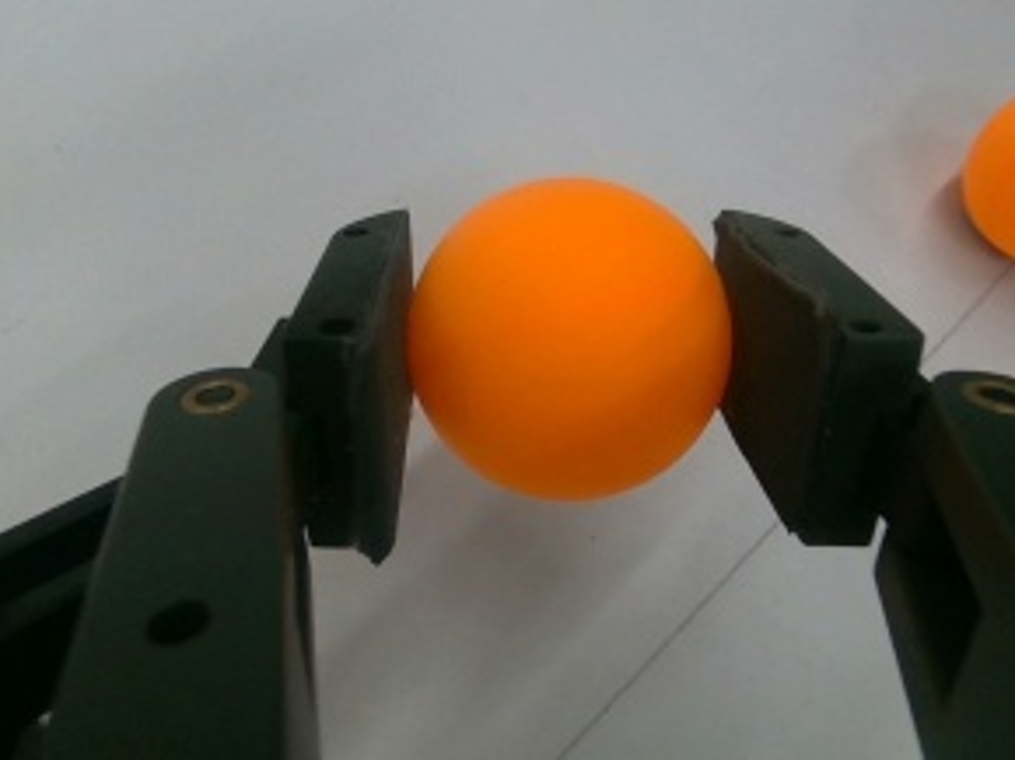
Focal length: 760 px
How far is the ball at (568, 337) from me, looking through this camera in inches? No need to be exact. Tell me briefly.
Its depth is about 3 inches.
Before the grasp: does the ball at (568, 337) fit within a 1 inch grip aperture? Reply YES or NO.
NO
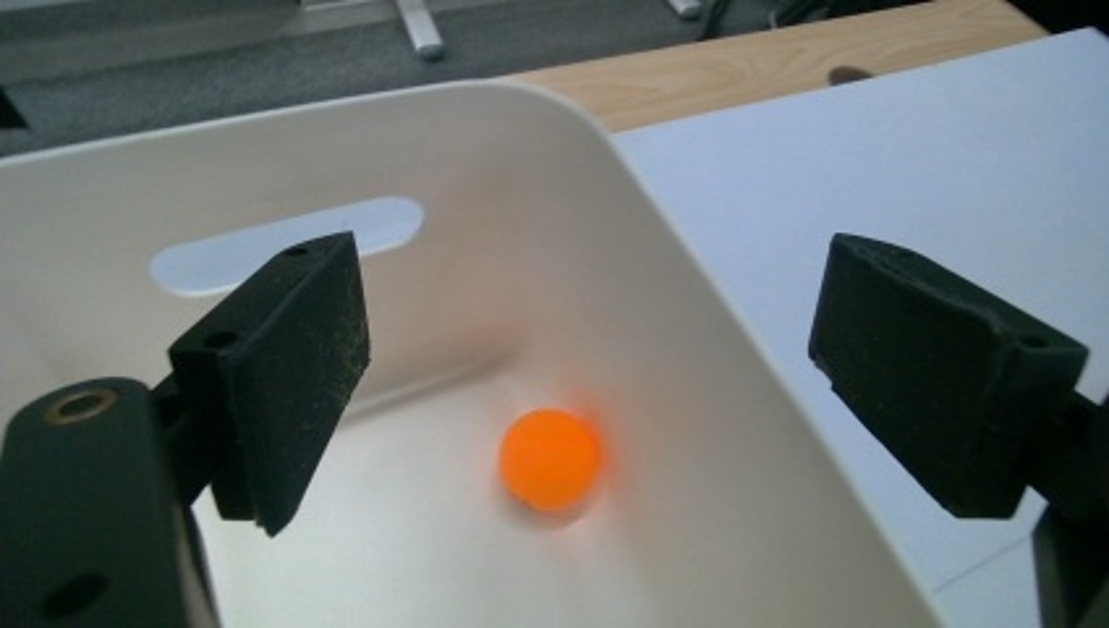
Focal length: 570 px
How far is the bin at (731, 393) from me, looking through this camera in inches? No need to be exact. Tell me briefly.
Its depth is about 5 inches.
Before the grasp: does the orange ball at (550, 459) fit within a 2 inches grip aperture? Reply YES or NO.
YES
